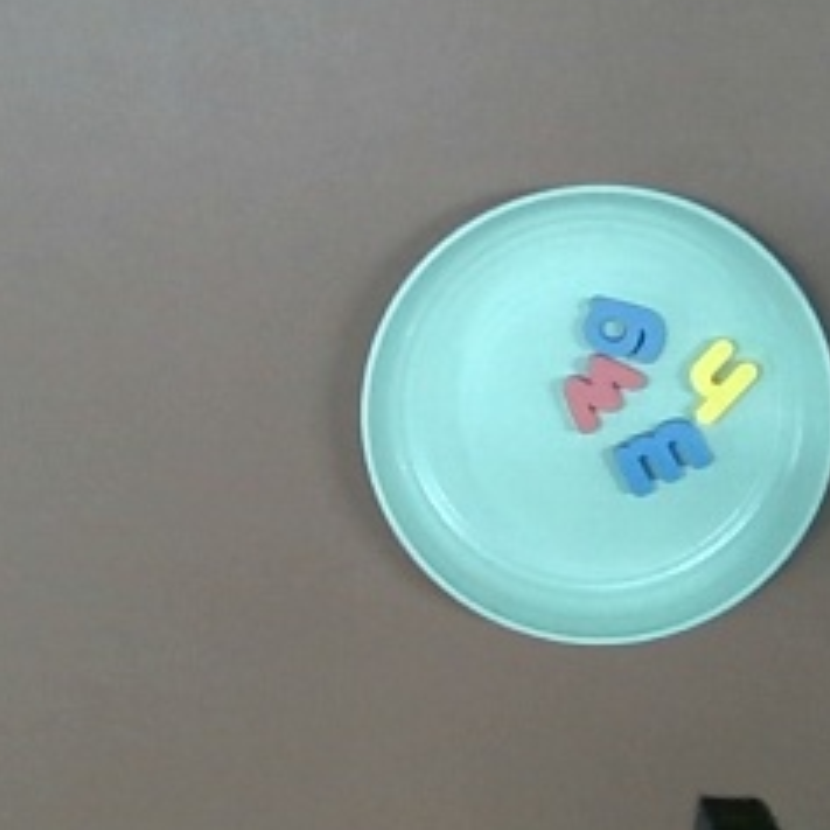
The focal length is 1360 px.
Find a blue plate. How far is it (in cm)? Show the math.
Position in the image: (576, 502)
Opposite edges: (600, 187), (600, 642)
Apparent size = 642 − 187 = 455 px
Physical size ≈ 19.8 cm
Distance = focal length × physical size / apparent size = 1360 × 19.8 / 455 = 59.2 cm
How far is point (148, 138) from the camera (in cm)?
60.0
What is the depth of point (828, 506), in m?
0.595
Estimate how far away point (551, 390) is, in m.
0.597
